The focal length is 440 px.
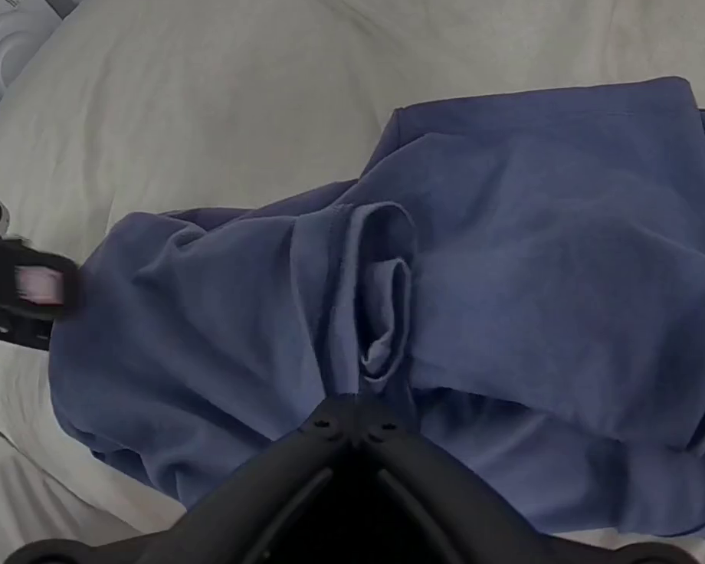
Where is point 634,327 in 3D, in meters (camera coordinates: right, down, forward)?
(0.084, 0.017, 0.113)

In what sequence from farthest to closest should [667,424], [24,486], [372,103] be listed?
[24,486] > [372,103] > [667,424]

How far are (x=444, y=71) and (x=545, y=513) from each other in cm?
24.7

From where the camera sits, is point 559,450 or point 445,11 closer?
point 559,450

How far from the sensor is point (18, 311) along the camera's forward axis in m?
0.193

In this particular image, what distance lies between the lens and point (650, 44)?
0.652 feet

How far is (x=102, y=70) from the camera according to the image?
528 mm

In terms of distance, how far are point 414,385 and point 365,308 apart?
3.1 cm

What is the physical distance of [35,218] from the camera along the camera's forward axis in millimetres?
413

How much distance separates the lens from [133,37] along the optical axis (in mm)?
536

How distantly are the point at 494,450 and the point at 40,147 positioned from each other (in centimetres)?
67.0

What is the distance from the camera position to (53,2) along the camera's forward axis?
3.661 feet

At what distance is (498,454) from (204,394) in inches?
4.73

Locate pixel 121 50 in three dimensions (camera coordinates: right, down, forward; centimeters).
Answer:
(-35.3, -33.3, 53.0)

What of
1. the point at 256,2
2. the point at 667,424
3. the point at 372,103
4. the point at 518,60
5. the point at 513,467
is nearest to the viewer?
the point at 667,424

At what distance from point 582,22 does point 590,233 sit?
0.191 metres

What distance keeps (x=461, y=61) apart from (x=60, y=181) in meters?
0.441

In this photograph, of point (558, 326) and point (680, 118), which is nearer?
point (558, 326)

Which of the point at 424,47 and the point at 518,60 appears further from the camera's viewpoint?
the point at 424,47

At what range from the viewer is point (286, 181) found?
26.7 cm

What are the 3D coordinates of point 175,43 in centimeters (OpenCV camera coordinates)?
(-22.0, -28.3, 44.7)

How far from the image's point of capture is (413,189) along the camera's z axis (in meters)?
0.186

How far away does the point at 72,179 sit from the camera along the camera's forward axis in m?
0.404
